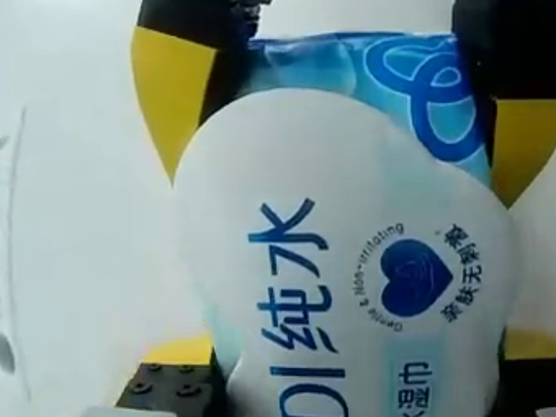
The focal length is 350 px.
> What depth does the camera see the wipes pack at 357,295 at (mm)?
about 70 millimetres
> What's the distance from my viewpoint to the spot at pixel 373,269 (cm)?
about 6.8 centimetres
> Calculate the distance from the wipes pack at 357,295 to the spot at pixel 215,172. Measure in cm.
about 3.9 centimetres
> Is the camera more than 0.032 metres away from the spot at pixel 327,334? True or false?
true
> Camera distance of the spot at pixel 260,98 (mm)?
about 69 millimetres
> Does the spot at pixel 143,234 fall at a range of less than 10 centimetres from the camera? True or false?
false
